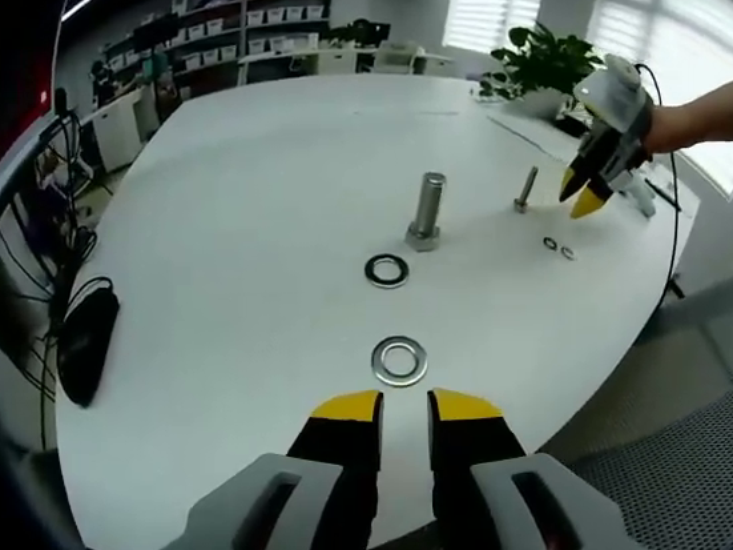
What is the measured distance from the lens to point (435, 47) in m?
3.546

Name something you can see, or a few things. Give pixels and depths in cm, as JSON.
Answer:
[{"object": "white table", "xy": [225, 276], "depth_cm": 22.2}, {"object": "large bolt", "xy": [427, 209], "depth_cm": 22.3}, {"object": "potted plant", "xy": [544, 63], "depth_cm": 58.2}, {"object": "large washer", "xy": [399, 360], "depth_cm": 18.0}]

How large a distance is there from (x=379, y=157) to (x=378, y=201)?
0.369 feet

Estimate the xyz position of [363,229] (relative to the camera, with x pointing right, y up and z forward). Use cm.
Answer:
(-0.3, 4.3, 26.6)

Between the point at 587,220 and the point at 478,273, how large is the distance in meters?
0.243

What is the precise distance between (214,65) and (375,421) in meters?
6.262

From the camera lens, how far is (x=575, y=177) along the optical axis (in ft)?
0.871

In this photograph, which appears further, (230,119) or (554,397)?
(230,119)

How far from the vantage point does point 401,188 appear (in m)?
0.318

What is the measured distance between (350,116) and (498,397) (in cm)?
53.8

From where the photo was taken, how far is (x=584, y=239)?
278mm

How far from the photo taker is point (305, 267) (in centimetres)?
23.2

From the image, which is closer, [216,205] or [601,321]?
[601,321]

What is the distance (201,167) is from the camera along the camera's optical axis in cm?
36.0

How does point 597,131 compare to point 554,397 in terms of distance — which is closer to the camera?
point 554,397

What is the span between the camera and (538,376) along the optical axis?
0.550 feet

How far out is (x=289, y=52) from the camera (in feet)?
7.766

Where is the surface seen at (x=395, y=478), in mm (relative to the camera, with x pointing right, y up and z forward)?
(13, -115, 129)
